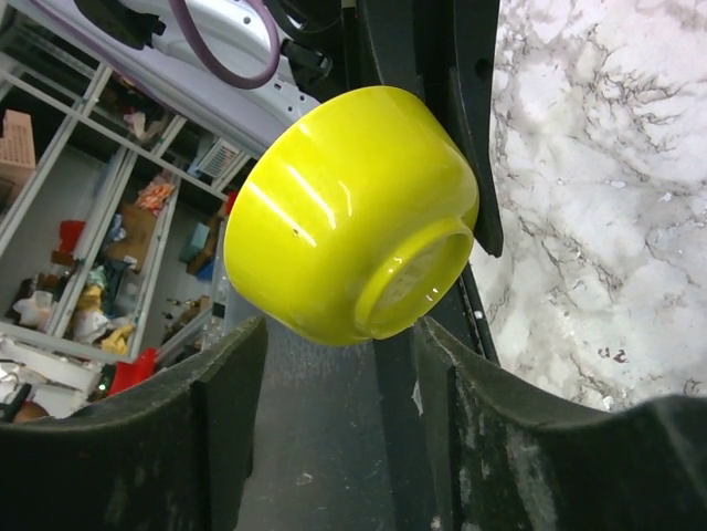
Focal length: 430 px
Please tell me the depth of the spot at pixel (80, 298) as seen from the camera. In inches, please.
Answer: 80.5 inches
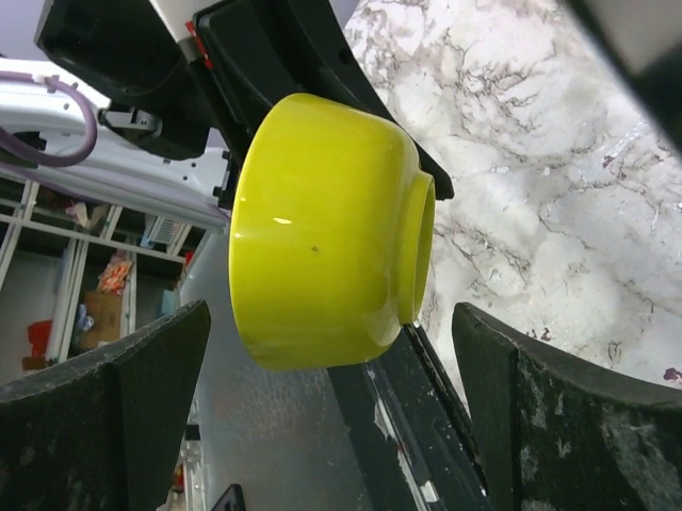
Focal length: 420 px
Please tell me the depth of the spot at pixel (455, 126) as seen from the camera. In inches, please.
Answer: 17.1 inches
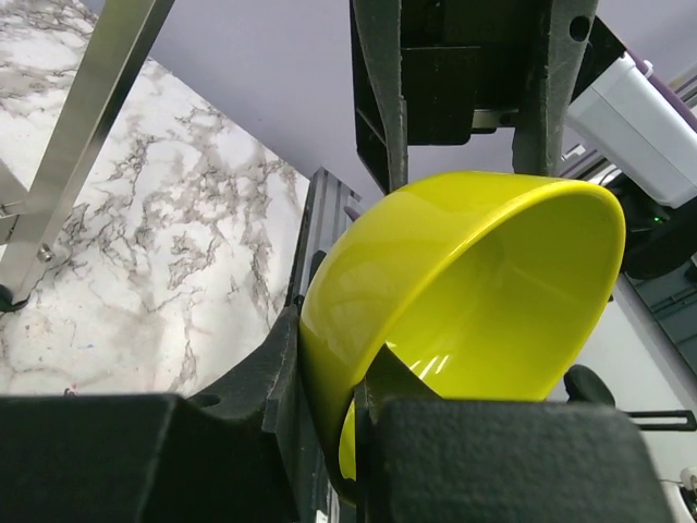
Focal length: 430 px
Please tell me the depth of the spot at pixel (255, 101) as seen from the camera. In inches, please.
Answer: 24.7 inches
